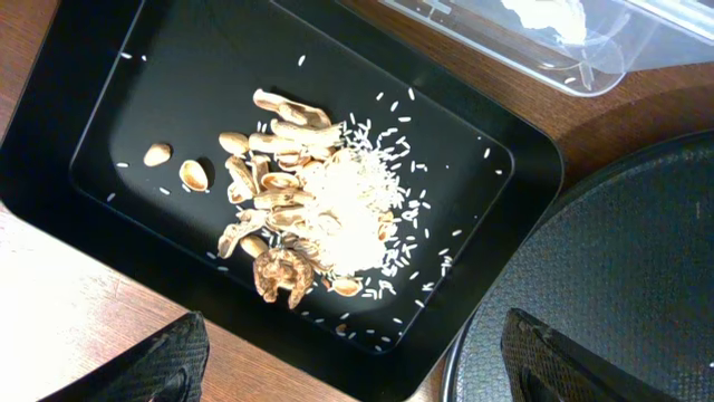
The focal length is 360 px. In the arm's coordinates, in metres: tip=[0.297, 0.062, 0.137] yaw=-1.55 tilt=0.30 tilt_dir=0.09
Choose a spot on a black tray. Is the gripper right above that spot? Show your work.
Black tray: at (100, 101)
Spot straight below the gripper: (360, 222)
Offset right in the image ≈ -0.167 m
Offset up in the image ≈ 0.073 m
Image right, in the arm's axes = (cos(yaw), sin(yaw)) = (cos(-1.55), sin(-1.55)) = (0.021, -1.000)
Image up, in the arm's axes = (-sin(yaw), cos(yaw)) = (1.000, 0.021)
Move = offset right × image right + offset up × image up = -0.167 × (0.021, -1.000) + 0.073 × (1.000, 0.021) = (0.069, 0.169) m
New position = tip + move = (0.297, 0.062) + (0.069, 0.169) = (0.366, 0.231) m
Length of the move = √(0.069² + 0.169²) = 0.183 m
Lined up (within 0.02 m)? 0.183 ≥ 0.02, so no
